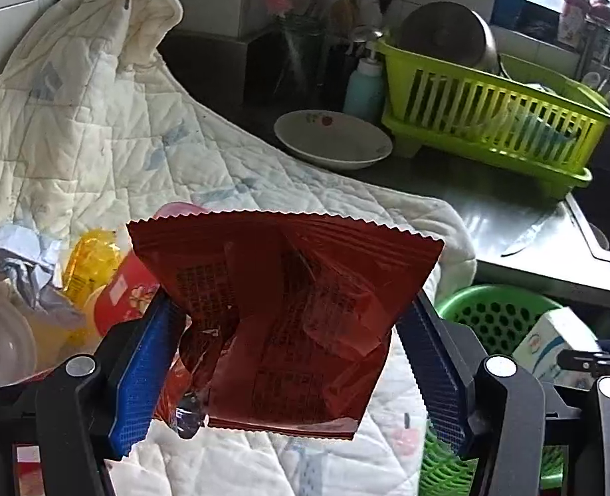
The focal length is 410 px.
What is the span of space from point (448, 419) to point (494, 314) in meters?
0.476

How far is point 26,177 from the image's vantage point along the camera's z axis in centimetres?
36.7

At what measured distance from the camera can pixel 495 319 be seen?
0.503 meters

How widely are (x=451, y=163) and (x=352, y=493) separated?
0.569m

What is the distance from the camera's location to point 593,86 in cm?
68.2

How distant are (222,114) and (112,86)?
276 millimetres

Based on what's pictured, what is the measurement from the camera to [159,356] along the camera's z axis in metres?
0.094

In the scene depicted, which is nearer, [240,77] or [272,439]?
[272,439]

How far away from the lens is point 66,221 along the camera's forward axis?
0.395 meters

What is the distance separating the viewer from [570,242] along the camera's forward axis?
0.536m

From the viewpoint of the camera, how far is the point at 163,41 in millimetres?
676

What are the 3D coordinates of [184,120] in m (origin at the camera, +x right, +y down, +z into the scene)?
(-0.162, -0.169, 0.514)

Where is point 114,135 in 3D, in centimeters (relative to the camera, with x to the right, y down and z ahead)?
(-23.7, -13.3, 45.6)

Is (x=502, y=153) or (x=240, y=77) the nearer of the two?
(x=502, y=153)

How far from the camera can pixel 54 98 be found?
364mm

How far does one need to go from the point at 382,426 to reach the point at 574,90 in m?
0.746

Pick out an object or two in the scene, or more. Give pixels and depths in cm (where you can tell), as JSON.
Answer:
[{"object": "quilt", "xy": [129, 150], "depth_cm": 46.9}, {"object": "red wrapper", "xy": [288, 323]}]

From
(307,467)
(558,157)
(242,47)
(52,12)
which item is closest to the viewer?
(307,467)
